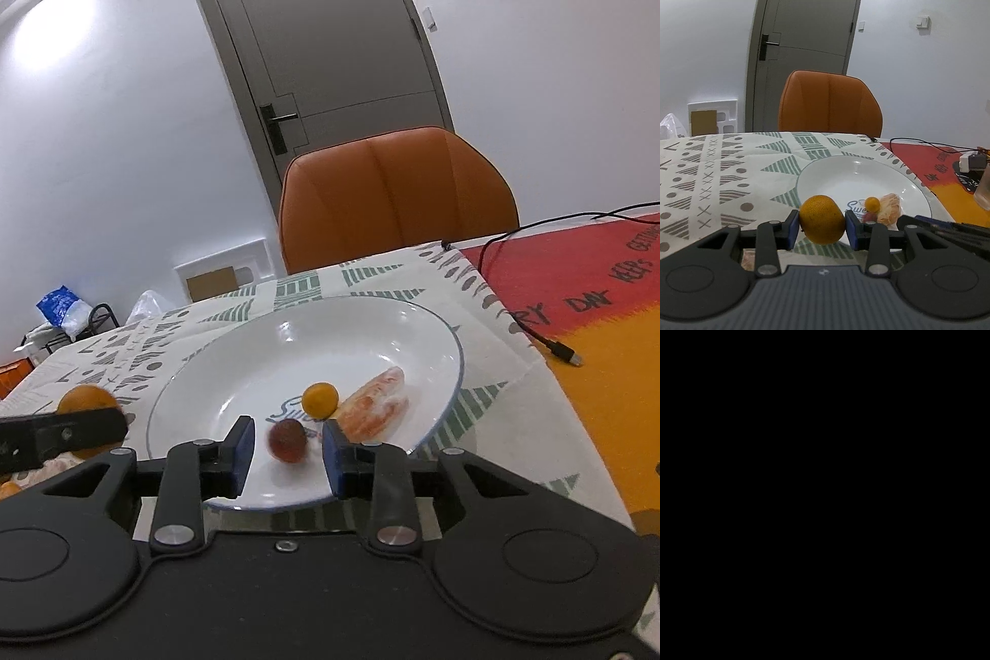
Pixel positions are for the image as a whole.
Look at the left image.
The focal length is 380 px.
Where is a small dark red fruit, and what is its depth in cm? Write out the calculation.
Location: (287, 440)
Edges: (267, 441), (307, 441)
Apparent span = 307 - 267 = 40 px
True span ≈ 2.2 cm
Distance = focal length · true span / apparent span = 380 · 2.2 / 40 = 20.9 cm
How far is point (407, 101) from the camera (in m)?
1.350
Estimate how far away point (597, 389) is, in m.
0.181
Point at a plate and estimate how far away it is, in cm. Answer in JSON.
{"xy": [326, 330], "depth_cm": 30.3}
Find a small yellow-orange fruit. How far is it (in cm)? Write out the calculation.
Location: (319, 399)
Edges: (306, 414), (334, 387)
Apparent span = √((334 - 306)² + (414 - 387)²) = 39 px
True span ≈ 2.5 cm
Distance = focal length · true span / apparent span = 380 · 2.5 / 39 = 24.4 cm
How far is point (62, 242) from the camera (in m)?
1.739
